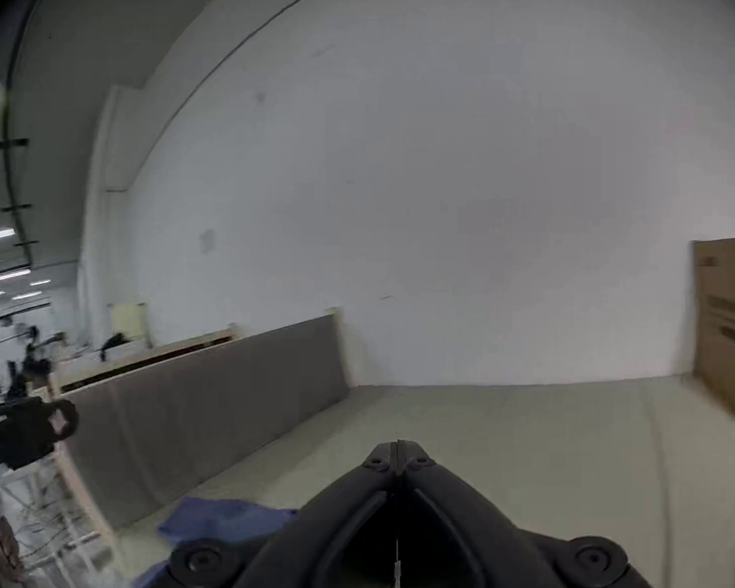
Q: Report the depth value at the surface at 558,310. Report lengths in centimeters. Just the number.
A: 85
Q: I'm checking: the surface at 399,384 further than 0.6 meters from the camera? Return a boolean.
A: True
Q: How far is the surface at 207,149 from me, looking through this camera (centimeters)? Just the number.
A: 193
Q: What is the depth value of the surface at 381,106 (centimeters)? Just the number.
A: 112
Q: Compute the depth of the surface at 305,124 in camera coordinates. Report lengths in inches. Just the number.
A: 53
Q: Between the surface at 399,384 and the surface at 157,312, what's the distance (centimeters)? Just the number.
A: 313
